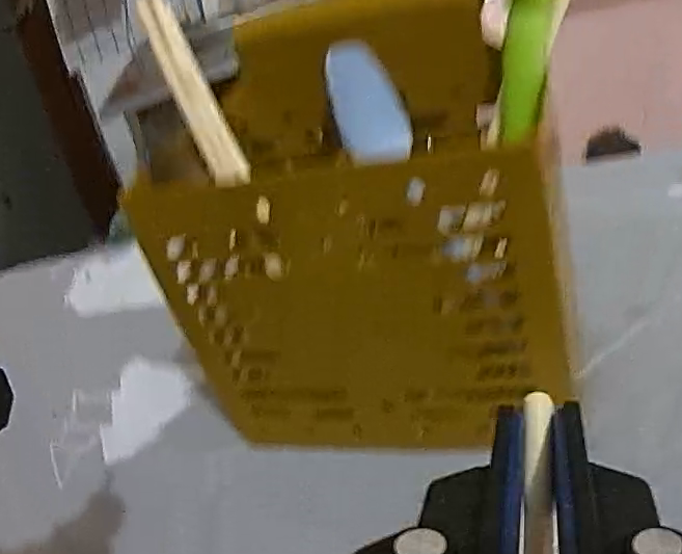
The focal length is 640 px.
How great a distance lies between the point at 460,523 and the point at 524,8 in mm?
176

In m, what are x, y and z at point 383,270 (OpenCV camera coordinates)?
(0.014, -0.002, 0.205)

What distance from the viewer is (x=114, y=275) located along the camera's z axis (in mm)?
454

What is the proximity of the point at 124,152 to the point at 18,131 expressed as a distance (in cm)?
30.9

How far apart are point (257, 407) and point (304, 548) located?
6.4 centimetres

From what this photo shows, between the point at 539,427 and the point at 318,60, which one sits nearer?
the point at 539,427

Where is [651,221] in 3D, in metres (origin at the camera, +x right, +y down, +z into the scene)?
(0.168, -0.030, 0.319)

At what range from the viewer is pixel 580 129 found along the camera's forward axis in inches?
47.83

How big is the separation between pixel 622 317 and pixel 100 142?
1526 mm

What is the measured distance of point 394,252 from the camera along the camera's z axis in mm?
199

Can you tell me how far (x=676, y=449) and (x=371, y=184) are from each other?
147mm

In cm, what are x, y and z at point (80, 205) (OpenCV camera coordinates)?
(-72.0, -18.0, 163.2)

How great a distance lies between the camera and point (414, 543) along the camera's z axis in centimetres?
8.1

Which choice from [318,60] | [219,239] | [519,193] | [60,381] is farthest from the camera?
[60,381]

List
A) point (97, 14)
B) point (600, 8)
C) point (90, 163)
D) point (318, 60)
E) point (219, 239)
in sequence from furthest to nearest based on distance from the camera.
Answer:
point (90, 163)
point (97, 14)
point (600, 8)
point (318, 60)
point (219, 239)

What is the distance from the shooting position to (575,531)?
81mm

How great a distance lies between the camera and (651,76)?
3.879ft

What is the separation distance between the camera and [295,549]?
0.23 meters

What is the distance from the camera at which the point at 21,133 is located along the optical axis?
1504 millimetres

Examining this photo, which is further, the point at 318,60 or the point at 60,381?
the point at 60,381

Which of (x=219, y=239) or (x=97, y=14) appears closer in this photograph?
(x=219, y=239)

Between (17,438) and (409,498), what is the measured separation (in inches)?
9.72

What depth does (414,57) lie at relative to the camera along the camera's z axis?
23.5 cm
